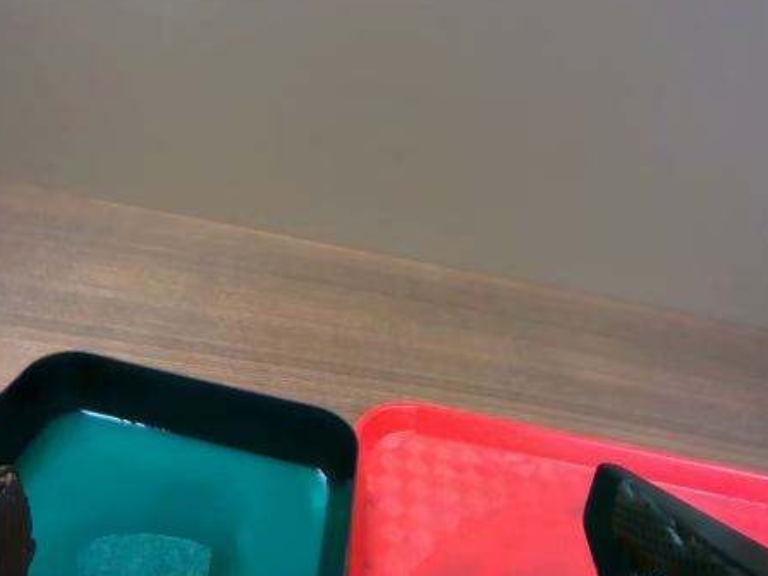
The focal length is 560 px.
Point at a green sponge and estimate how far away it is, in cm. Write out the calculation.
Location: (146, 575)
Edges: (79, 569), (208, 569)
Size in pixels = 208 - 79 = 129 px
Physical size ≈ 5.1 cm
Distance from the camera = focal length · physical size / size in pixels = 560 · 5.1 / 129 = 22.1 cm
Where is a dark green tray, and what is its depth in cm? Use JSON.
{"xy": [191, 410], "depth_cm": 32.5}
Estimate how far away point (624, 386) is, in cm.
47.3
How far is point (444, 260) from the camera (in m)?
0.63
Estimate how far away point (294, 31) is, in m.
0.53
